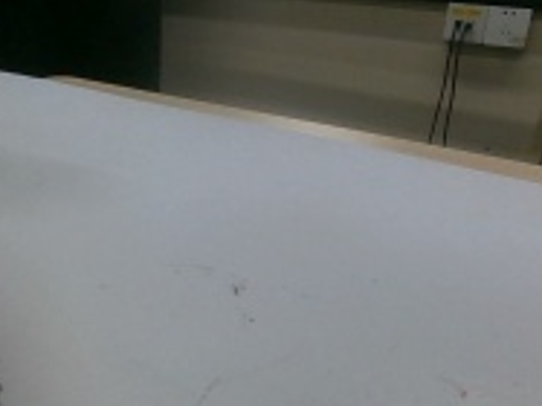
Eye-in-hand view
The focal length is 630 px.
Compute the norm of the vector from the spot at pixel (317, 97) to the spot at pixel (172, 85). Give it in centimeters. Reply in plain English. The distance of the spot at pixel (317, 97) from the spot at pixel (172, 85) is about 42.3 cm.
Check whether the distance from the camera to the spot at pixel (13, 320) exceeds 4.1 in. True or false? true
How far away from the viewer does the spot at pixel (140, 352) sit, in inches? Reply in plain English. In camera coordinates, the spot at pixel (140, 352) has a depth of 9.1 in.
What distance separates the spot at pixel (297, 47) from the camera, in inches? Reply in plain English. The z-distance from the camera to the spot at pixel (297, 47) is 63.8 in.
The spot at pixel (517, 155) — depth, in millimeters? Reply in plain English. The range from the camera to the spot at pixel (517, 155) is 1523 mm.
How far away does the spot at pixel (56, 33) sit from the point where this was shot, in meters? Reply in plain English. The z-distance from the camera to the spot at pixel (56, 33) is 1.224 m.
